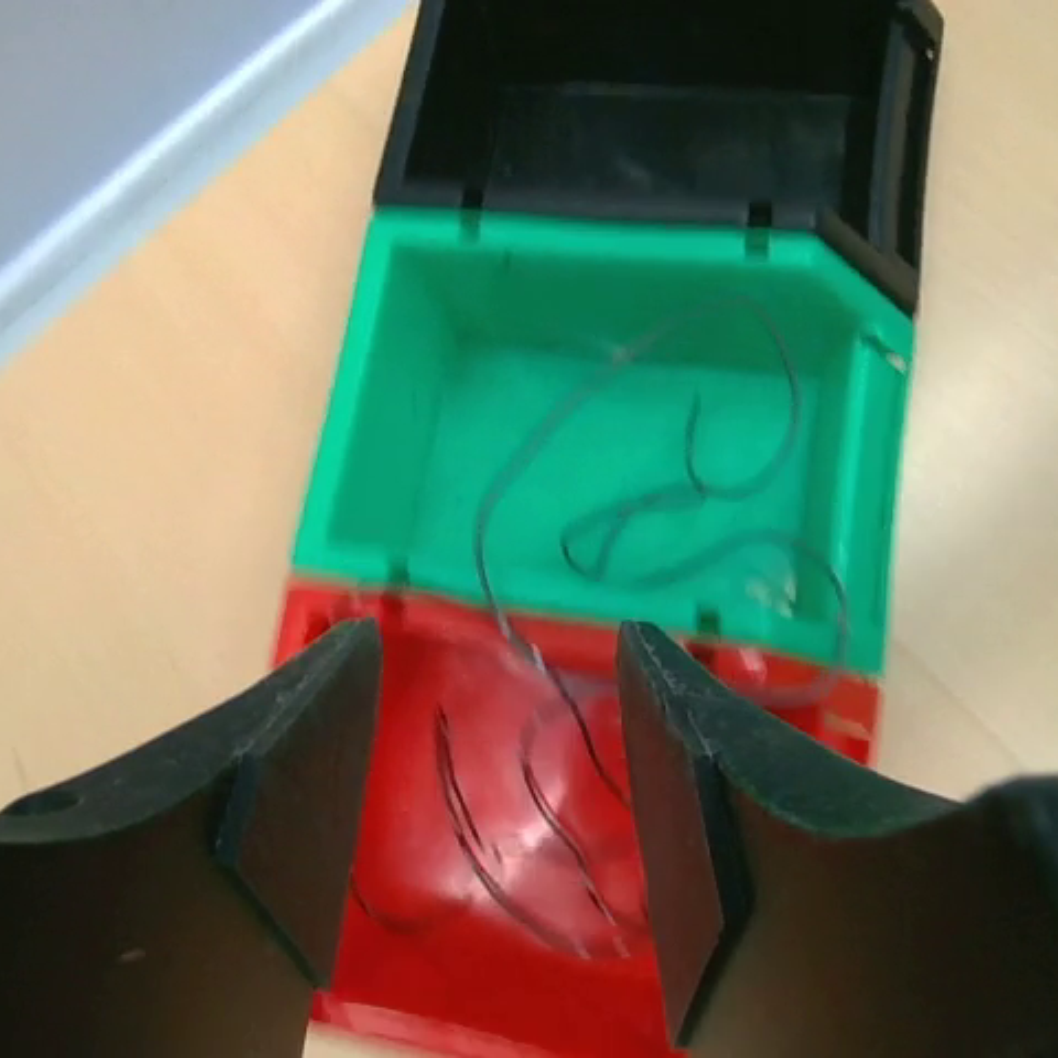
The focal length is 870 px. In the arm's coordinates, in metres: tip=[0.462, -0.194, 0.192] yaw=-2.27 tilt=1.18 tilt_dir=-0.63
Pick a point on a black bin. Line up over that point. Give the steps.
Black bin: pixel (653, 111)
Spot straight below the gripper: (600, 717)
Offset right in the picture ~ 0.031 m
Offset up in the picture ~ 0.244 m
Picture right, in the arm's axes = (cos(yaw), sin(yaw)) = (cos(-2.27), sin(-2.27)) = (-0.644, -0.765)
Picture up, in the arm's axes = (-sin(yaw), cos(yaw)) = (0.765, -0.644)
Move = offset right * picture right + offset up * picture up = 0.031 * (-0.644, -0.765) + 0.244 * (0.765, -0.644) = (0.167, -0.181) m
New position = tip + move = (0.462, -0.194) + (0.167, -0.181) = (0.629, -0.375) m
Length of the move = sqrt(0.167**2 + (-0.181)**2) = 0.246 m
Lined up to begin with (within 0.02 m)? 0.246 >= 0.02, so no
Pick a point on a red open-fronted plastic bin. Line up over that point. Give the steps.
Red open-fronted plastic bin: pixel (444, 970)
Spot straight below the gripper: (600, 717)
Offset right in the picture ~ -0.048 m
Offset up in the picture ~ -0.080 m
Picture right, in the arm's axes = (cos(yaw), sin(yaw)) = (cos(-2.27), sin(-2.27)) = (-0.644, -0.765)
Picture up, in the arm's axes = (-sin(yaw), cos(yaw)) = (0.765, -0.644)
Move = offset right * picture right + offset up * picture up = -0.048 * (-0.644, -0.765) + (-0.080) * (0.765, -0.644) = (-0.030, 0.088) m
New position = tip + move = (0.462, -0.194) + (-0.030, 0.088) = (0.432, -0.106) m
Length of the move = sqrt((-0.030)**2 + 0.088**2) = 0.093 m
Lined up to begin with (within 0.02 m)? 0.093 >= 0.02, so no
